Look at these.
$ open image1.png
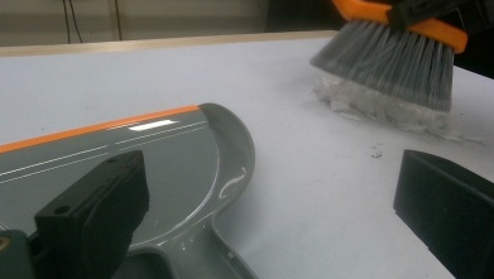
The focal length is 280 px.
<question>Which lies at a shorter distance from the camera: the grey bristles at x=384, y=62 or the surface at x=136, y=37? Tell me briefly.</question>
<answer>Pretty sure it's the grey bristles at x=384, y=62.</answer>
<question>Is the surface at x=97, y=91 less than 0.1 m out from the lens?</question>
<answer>No</answer>
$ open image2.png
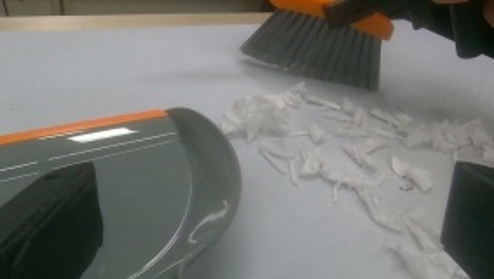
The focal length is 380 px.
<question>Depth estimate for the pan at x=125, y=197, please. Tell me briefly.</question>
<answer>About 0.200 m.</answer>
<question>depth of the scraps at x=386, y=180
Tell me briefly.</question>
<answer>0.268 m, roughly.</answer>
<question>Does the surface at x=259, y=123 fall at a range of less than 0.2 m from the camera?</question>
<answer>No</answer>
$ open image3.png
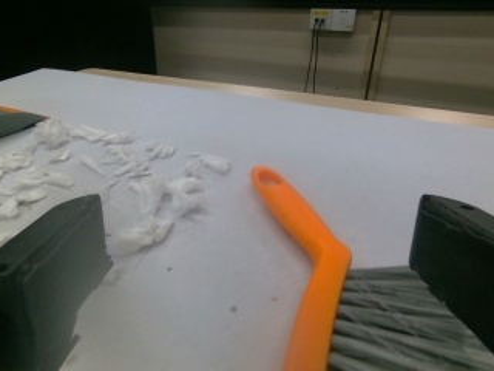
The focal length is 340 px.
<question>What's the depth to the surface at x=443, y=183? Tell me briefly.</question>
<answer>It's about 0.267 m away.</answer>
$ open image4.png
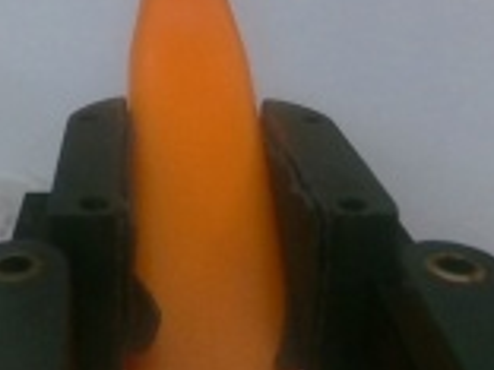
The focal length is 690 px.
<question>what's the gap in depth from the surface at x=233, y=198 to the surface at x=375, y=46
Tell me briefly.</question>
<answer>Looks like 0.161 m.</answer>
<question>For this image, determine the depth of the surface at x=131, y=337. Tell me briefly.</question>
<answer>It's roughly 0.084 m from the lens.</answer>
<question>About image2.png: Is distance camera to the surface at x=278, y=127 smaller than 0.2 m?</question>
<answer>No</answer>
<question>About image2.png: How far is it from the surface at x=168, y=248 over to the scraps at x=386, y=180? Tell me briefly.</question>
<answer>About 0.163 m.</answer>
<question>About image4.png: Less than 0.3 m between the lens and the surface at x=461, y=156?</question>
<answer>Yes</answer>
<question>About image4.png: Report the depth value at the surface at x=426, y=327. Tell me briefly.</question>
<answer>0.067 m from the camera.</answer>
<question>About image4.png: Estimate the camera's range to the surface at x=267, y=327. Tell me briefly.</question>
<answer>Roughly 0.086 m from the viewpoint.</answer>
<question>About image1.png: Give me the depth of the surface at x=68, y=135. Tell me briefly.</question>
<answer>It's about 0.208 m away.</answer>
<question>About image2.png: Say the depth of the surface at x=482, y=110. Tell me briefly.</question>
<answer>0.413 m from the camera.</answer>
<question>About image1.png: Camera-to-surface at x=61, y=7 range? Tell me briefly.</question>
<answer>The camera is 1.129 m from the surface at x=61, y=7.</answer>
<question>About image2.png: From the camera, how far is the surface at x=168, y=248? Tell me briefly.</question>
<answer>It's 0.180 m away.</answer>
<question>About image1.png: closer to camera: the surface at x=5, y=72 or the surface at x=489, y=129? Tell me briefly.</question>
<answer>Looks like the surface at x=5, y=72.</answer>
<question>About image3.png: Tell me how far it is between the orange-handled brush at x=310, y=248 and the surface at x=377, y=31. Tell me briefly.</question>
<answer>Around 1.366 m.</answer>
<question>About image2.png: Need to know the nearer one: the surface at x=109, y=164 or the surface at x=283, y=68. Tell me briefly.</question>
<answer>Should be the surface at x=109, y=164.</answer>
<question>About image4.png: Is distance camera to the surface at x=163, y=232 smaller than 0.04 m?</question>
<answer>No</answer>
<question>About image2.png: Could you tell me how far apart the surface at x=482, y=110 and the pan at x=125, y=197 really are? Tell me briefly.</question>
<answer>I get 0.386 m.</answer>
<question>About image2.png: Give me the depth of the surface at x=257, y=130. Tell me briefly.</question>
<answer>About 0.289 m from the camera.</answer>
